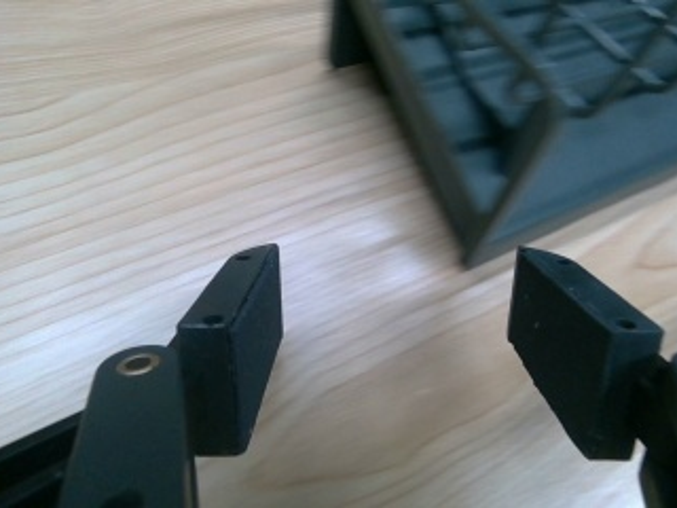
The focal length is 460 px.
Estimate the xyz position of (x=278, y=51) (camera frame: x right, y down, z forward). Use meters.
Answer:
(-0.022, -0.076, 0.173)

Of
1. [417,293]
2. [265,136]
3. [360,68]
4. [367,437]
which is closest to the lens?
[367,437]

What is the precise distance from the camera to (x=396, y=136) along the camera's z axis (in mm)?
158

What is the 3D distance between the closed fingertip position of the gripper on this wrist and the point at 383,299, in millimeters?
13

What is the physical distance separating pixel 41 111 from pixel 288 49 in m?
0.086

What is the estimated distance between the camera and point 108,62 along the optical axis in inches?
6.25

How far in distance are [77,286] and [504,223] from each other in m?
0.111

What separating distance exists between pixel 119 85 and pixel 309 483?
136mm

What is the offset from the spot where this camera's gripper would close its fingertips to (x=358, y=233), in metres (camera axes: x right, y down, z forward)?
(-0.007, -0.013, 0.022)

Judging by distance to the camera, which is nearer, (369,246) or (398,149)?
(369,246)

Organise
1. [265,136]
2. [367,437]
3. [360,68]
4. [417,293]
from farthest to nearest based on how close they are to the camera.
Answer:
1. [360,68]
2. [265,136]
3. [417,293]
4. [367,437]

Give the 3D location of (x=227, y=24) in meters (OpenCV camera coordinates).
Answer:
(-0.042, -0.088, 0.177)

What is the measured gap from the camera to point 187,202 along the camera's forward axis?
0.440 feet

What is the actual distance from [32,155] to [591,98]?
0.562ft

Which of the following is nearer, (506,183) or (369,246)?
(506,183)

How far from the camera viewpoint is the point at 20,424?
10.1cm

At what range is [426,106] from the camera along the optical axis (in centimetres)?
12.6

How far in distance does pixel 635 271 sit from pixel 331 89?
118 mm

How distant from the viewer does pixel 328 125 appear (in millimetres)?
156

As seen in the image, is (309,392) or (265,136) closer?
(309,392)

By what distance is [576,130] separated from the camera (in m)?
0.139

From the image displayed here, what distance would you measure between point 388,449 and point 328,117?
4.23 inches

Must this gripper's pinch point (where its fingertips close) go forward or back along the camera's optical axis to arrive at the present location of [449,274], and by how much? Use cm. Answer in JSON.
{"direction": "forward", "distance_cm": 1.8}

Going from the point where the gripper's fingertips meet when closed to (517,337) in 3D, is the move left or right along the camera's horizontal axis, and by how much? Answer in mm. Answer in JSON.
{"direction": "right", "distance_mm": 25}

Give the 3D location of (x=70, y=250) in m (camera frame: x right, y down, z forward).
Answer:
(-0.070, -0.001, 0.122)

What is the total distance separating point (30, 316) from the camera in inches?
4.44

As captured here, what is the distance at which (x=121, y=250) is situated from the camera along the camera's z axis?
0.408ft
